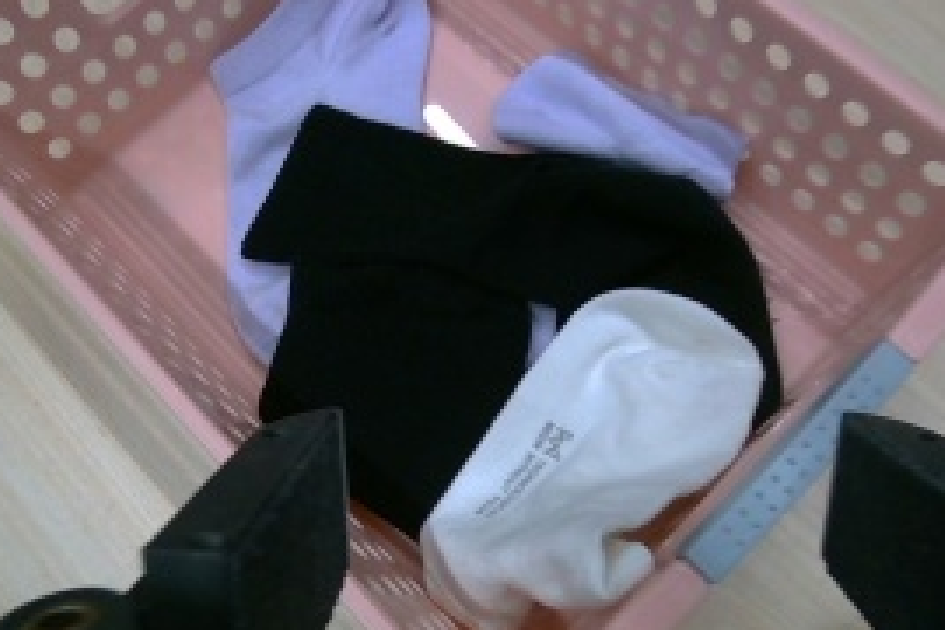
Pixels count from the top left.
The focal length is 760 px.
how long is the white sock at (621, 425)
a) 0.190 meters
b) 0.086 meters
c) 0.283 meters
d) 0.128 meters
d
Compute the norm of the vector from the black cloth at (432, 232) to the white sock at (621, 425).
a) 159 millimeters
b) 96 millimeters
b
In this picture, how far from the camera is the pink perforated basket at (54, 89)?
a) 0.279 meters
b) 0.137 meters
a
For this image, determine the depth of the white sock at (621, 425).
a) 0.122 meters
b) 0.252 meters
b
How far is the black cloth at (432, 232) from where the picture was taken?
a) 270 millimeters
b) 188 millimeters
a
